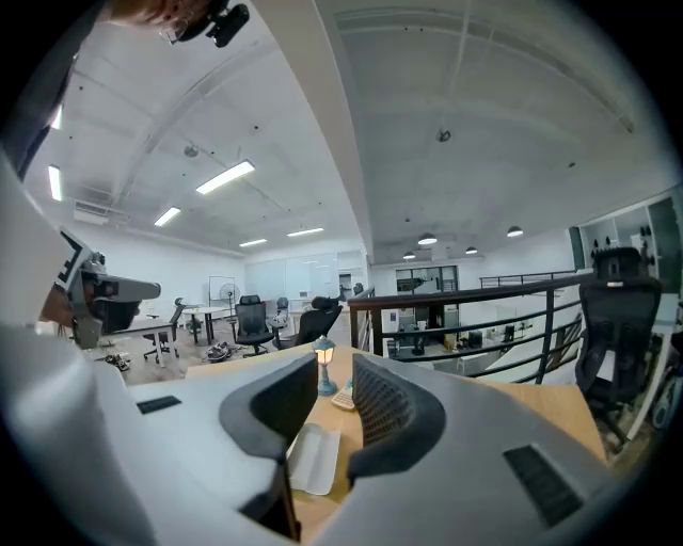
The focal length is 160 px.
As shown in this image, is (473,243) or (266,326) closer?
(266,326)

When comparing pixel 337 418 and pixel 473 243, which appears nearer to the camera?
pixel 337 418

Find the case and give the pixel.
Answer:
(315, 458)

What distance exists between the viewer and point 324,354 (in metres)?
0.458

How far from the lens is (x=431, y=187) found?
138.79 inches

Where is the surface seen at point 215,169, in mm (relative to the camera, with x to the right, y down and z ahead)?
(-2531, -2186, 2459)

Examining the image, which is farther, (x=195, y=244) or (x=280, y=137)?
(x=195, y=244)

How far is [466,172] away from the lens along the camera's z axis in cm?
278.5

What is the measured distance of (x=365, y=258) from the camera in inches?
214.77

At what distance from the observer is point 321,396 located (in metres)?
0.433

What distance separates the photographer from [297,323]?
2.376m

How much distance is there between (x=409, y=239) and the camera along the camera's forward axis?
650.7cm

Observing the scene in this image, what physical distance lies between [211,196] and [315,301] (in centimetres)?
431.0

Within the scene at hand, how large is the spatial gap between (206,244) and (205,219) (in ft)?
3.660

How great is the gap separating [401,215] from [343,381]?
566.0cm

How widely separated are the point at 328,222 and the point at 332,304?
4917 millimetres

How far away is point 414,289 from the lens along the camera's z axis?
643.5 centimetres

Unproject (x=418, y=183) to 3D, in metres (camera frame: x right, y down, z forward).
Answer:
(1.972, -2.275, 3.445)
